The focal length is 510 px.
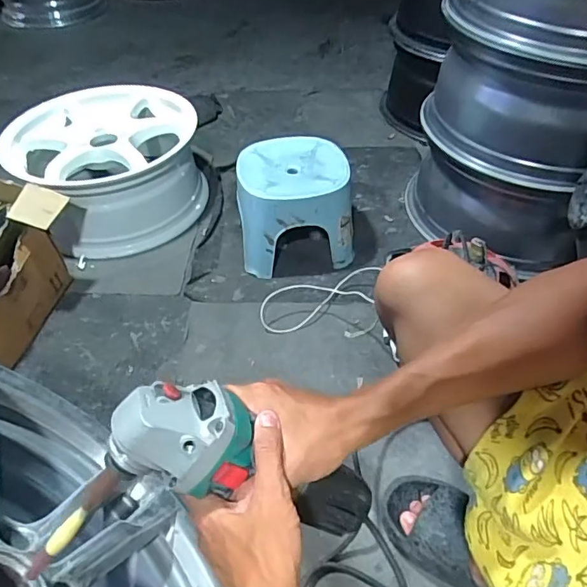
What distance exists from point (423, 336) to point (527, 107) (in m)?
0.576

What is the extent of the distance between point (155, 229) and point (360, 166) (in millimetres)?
566

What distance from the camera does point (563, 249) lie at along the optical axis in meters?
1.027

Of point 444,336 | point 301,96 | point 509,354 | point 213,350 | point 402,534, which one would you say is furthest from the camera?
point 301,96

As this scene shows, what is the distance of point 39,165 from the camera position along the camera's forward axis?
1.213 m

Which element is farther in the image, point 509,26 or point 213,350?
point 213,350

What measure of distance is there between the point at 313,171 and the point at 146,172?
35.3 centimetres

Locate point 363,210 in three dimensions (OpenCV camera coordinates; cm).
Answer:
(16.9, -20.4, 122.4)

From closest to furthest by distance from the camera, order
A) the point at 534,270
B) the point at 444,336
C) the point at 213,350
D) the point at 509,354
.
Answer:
the point at 509,354, the point at 444,336, the point at 213,350, the point at 534,270

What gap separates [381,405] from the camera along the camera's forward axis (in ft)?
1.355

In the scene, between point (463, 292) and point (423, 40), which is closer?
point (463, 292)

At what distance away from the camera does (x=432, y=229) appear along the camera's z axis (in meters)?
1.143

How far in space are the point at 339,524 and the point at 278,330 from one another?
1.712 feet

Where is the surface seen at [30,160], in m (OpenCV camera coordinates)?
(-0.621, -0.316, 1.177)

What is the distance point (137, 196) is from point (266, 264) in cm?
32.5

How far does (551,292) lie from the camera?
41.8cm

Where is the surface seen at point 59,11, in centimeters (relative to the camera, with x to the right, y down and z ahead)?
(-112.1, -135.3, 234.6)

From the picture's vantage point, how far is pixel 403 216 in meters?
1.199

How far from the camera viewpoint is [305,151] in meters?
1.066

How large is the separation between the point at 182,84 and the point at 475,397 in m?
1.649

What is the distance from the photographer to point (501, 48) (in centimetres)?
79.7

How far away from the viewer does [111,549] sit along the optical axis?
1.573ft

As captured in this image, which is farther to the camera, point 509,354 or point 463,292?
point 463,292
